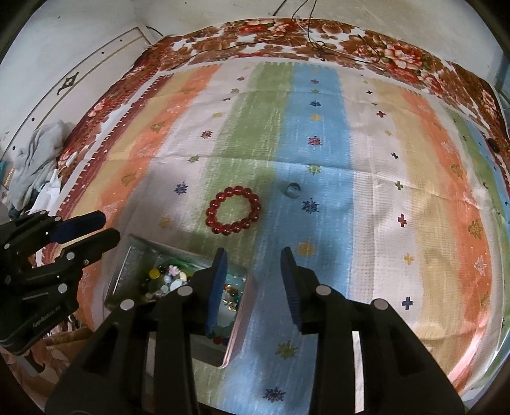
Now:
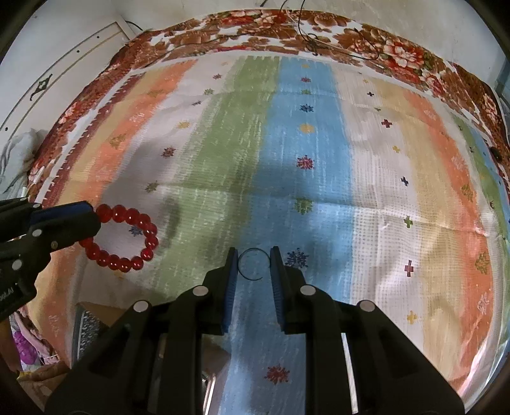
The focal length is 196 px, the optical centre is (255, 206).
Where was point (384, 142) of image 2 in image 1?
[378, 128]
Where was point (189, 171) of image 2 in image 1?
[225, 147]
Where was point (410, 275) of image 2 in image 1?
[403, 226]
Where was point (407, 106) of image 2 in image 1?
[402, 101]
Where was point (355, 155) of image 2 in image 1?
[354, 136]
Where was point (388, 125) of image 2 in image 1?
[382, 115]
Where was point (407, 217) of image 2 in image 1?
[398, 182]
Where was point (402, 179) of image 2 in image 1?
[392, 154]
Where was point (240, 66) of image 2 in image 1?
[260, 70]
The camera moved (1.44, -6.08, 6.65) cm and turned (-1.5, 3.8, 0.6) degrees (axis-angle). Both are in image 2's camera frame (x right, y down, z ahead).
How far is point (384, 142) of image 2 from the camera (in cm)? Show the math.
Same point in image 1: (378, 128)
Lens distortion: too large to triangulate
Depth by eye ≈ 24.0 cm
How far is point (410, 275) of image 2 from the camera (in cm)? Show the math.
Same point in image 1: (403, 226)
Lens distortion: too large to triangulate
Depth by eye ≈ 16.1 cm
